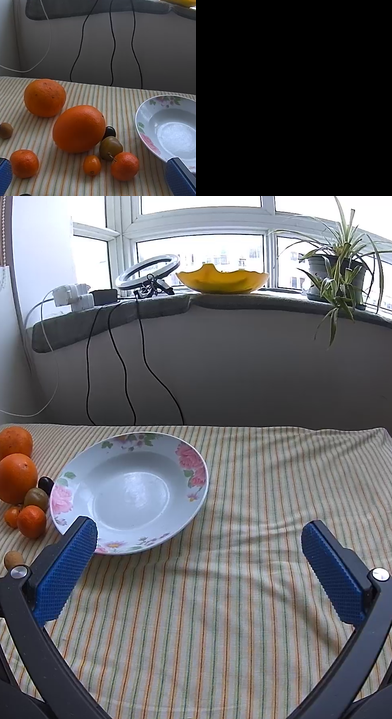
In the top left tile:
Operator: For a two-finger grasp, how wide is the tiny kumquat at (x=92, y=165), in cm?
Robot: approx. 2.4cm
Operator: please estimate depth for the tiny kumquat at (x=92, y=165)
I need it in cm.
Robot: approx. 22.5cm
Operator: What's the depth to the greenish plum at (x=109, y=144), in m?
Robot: approx. 0.245m
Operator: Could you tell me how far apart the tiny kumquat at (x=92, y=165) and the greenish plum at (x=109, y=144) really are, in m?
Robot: approx. 0.039m
